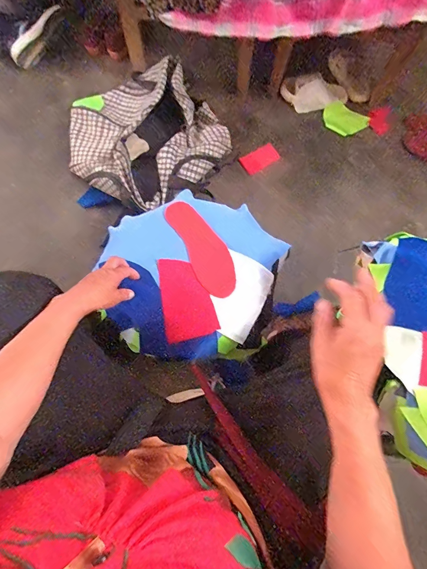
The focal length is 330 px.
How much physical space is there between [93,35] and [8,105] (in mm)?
378

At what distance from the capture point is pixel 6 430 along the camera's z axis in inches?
14.61

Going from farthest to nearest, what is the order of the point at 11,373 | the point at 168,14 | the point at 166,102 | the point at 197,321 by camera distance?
the point at 166,102, the point at 168,14, the point at 197,321, the point at 11,373

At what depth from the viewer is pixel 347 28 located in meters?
0.784

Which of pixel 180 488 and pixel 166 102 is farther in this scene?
pixel 166 102

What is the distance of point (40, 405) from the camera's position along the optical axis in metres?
0.414

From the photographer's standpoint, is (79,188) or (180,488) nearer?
(180,488)

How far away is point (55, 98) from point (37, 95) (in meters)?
0.055

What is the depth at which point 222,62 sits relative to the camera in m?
1.036

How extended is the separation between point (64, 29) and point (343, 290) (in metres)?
1.251

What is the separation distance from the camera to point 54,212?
3.707ft

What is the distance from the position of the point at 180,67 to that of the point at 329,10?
0.448 metres

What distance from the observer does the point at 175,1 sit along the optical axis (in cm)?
83.2

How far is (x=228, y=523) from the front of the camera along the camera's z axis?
0.992 feet

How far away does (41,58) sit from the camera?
42.71 inches

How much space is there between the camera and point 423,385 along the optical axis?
41.2 centimetres

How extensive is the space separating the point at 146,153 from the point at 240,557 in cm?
104.2

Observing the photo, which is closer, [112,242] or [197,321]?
[197,321]

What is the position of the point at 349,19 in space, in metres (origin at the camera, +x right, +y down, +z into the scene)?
(0.316, -0.617, 0.763)

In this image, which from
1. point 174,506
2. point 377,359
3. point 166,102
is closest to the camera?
point 174,506

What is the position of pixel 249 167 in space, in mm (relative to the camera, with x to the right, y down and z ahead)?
(122, -396, 1106)

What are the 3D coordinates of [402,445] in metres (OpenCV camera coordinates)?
(0.271, 0.231, 0.470)

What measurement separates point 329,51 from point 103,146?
2.573 ft
